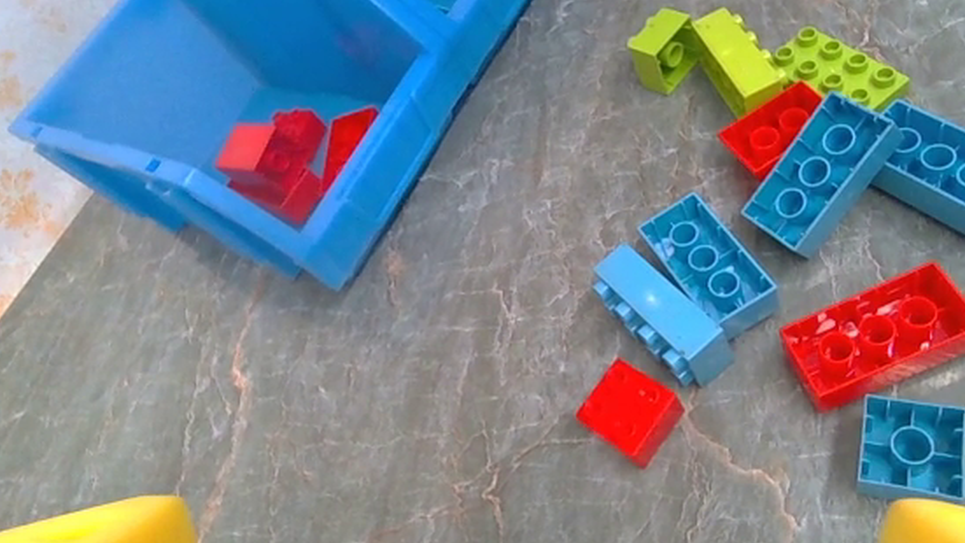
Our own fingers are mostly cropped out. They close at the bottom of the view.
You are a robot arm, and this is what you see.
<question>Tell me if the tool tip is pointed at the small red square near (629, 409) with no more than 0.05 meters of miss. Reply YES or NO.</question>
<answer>NO.</answer>
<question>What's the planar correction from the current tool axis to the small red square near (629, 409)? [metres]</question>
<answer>Right: 0.039 meters; down: 0.100 meters.</answer>
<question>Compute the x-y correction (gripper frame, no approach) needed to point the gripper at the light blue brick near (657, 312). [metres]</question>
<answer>Right: 0.051 meters; down: 0.067 meters.</answer>
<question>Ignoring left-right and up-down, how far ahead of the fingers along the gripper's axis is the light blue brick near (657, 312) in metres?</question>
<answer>About 0.182 meters.</answer>
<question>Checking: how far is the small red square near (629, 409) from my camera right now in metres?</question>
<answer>About 0.282 meters.</answer>
